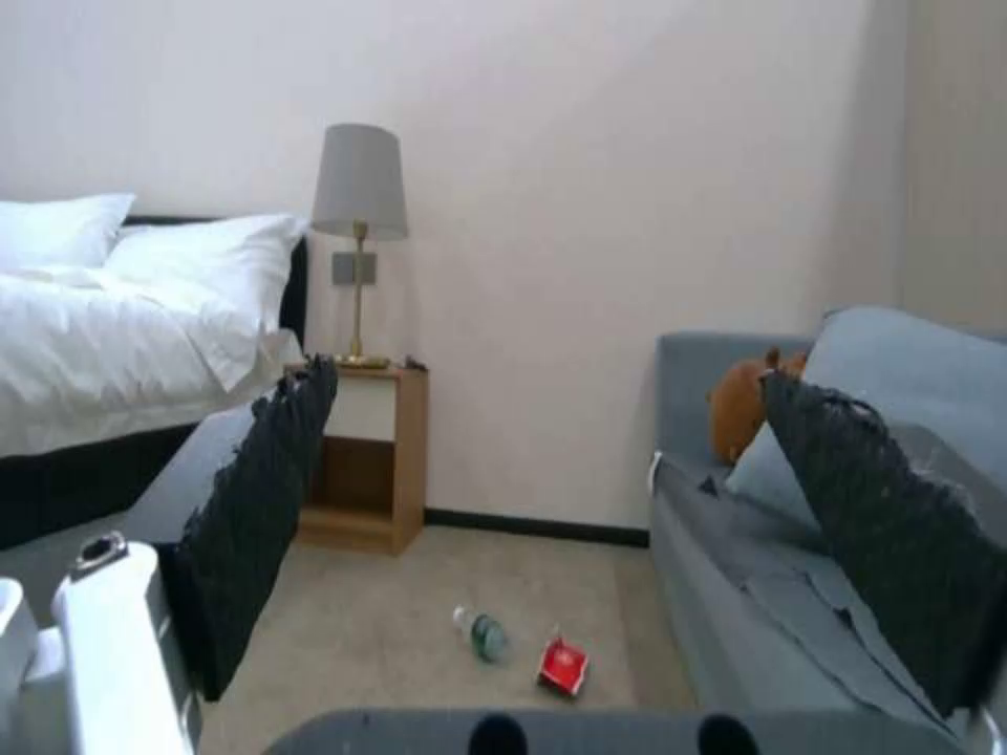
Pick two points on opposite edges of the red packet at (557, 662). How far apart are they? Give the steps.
Actual size ≈ 9.6 cm
Opposite edges: (542, 656), (584, 675)
Apparent size = √((584 − 542)² + (675 − 656)²) = 46 px
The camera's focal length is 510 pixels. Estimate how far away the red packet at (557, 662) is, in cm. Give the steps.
Distance = focal length × actual size / apparent size = 510 × 9.6 / 46 = 106.4 cm
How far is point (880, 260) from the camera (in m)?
1.680
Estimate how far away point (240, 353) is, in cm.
138.0
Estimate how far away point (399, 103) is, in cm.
192.9
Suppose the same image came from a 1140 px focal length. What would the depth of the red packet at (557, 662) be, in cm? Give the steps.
Distance = focal length × actual size / apparent size = 1140 × 9.6 / 46 = 237.9 cm
